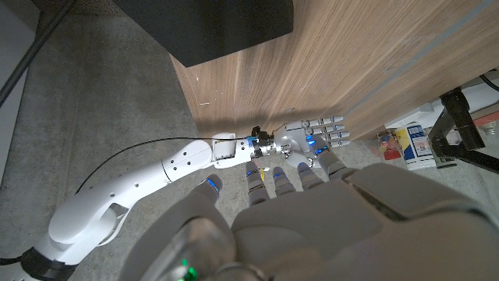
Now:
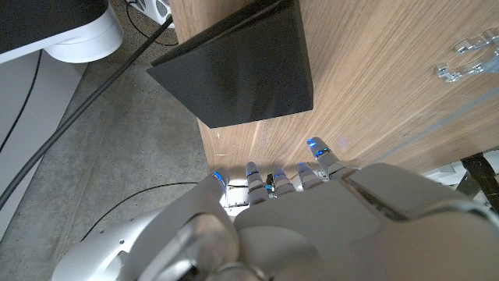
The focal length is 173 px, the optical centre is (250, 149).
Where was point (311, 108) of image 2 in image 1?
[292, 30]
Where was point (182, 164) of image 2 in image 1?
[169, 126]
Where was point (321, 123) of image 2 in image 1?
[305, 57]
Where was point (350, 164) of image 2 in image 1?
[334, 109]
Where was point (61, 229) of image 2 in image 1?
[54, 197]
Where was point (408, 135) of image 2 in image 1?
[393, 68]
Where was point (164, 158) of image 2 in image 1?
[148, 121]
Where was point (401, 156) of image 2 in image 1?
[384, 95]
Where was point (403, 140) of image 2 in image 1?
[387, 74]
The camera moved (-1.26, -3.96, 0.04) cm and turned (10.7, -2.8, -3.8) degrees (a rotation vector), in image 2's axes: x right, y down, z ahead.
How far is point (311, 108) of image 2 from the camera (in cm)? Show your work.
Match in image 1: (292, 30)
Lens distortion: small, but non-square pixels can throw off triangulation
Depth by eye ≈ 23.2 cm
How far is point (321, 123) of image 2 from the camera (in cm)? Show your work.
Match in image 1: (305, 57)
Lens distortion: small, but non-square pixels can throw off triangulation
Depth by eye ≈ 32.9 cm
